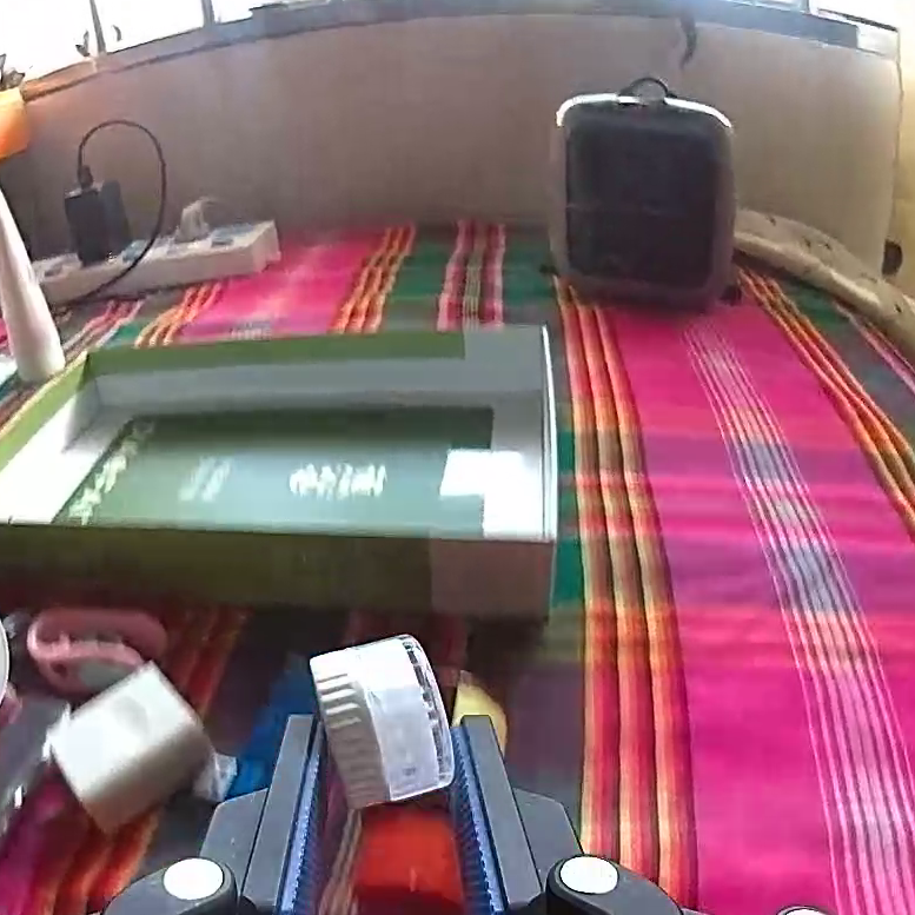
Question: The white ribbed cap at [386, 721] needs to end up where the white charger plug at [127, 744] is; how far left/right, up/down and forward/back should it go by the camera's axes?
[A] 69mm right, 26mm up, 74mm forward [B] 69mm left, 26mm up, 74mm forward [C] 69mm left, 26mm down, 74mm forward [D] 69mm right, 26mm down, 74mm forward
Answer: [C]

Question: Estimate the width of the white ribbed cap at [386, 721]: is it above 34mm?
[A] No [B] Yes
Answer: [A]

